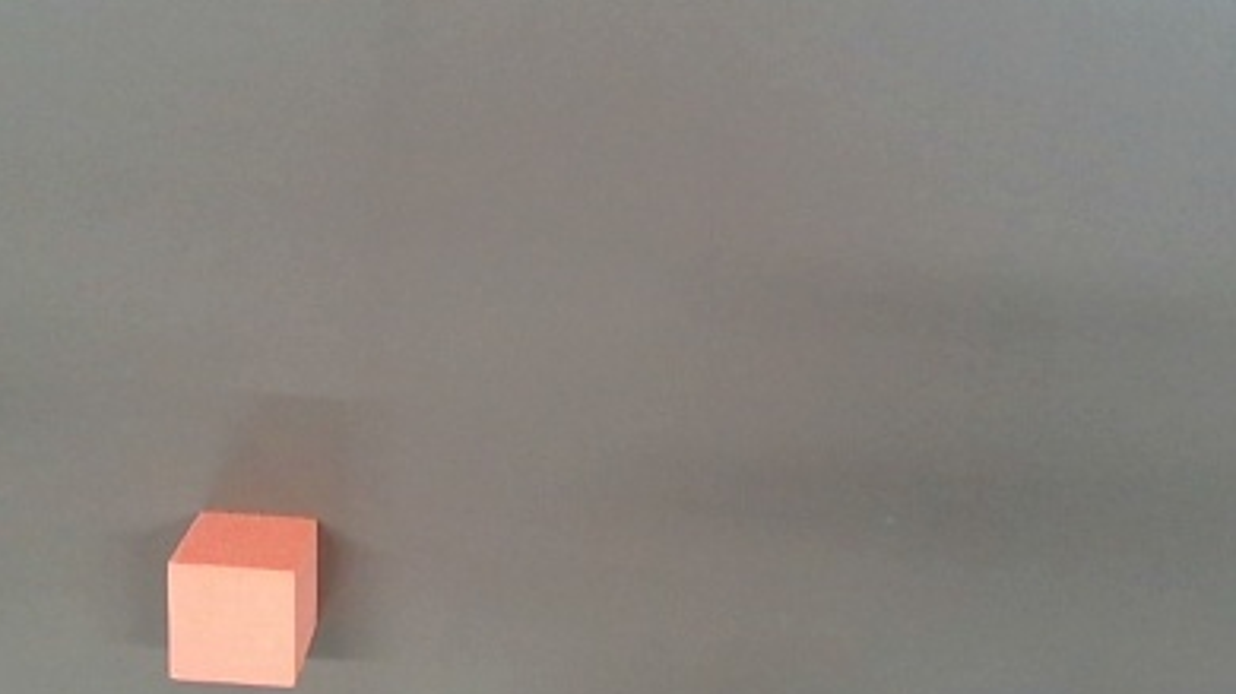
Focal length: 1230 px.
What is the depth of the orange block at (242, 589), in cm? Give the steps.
Real span ≈ 8.3 cm
Opposite edges: (242, 514), (242, 682)
Span in the image = 682 - 514 = 168 px
Depth = focal length × real span / span in the image = 1230 × 8.3 / 168 = 60.8 cm
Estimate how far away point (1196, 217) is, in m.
0.586
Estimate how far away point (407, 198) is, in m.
0.580
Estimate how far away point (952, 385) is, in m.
0.611
